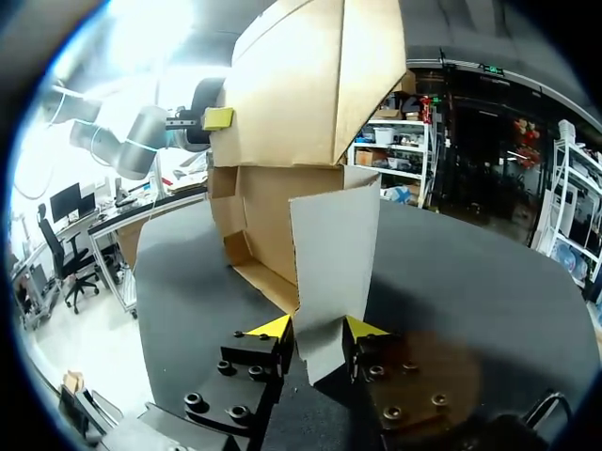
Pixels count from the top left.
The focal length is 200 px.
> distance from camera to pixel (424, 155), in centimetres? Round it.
It's roughly 203 centimetres from the lens.
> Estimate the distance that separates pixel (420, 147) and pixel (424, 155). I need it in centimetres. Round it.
I'd say 16 centimetres.
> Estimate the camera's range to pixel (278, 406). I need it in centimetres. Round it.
Its depth is about 10 centimetres.
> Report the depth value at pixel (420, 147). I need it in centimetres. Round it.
Estimated at 209 centimetres.
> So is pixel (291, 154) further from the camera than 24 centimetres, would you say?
No
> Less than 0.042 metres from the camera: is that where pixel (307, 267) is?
No
